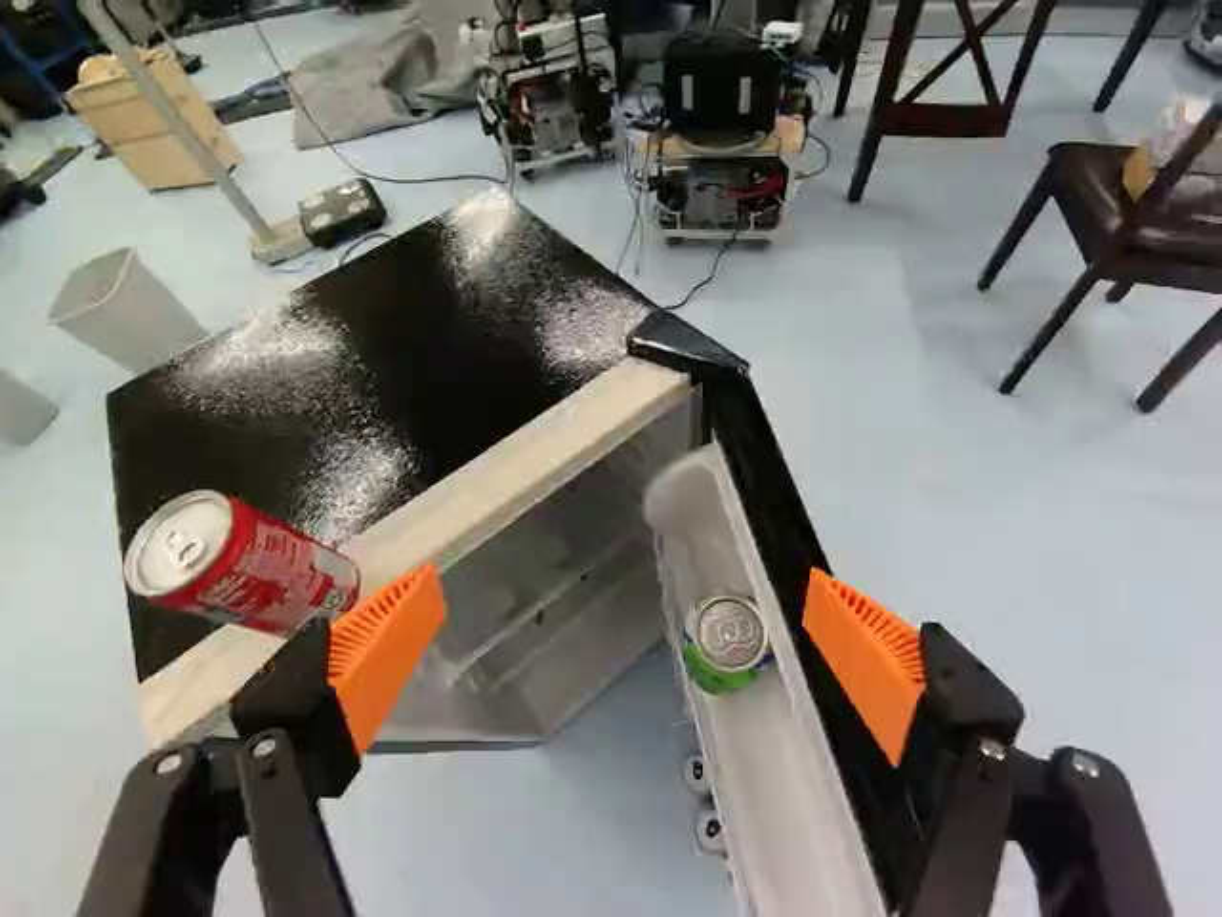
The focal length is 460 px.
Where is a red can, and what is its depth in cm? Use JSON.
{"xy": [277, 572], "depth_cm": 26.3}
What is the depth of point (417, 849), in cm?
88.5
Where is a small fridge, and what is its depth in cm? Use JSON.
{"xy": [306, 383], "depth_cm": 42.1}
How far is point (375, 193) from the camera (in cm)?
214.2
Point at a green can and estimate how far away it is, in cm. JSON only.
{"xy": [728, 642], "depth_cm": 31.1}
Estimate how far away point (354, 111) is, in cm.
266.7
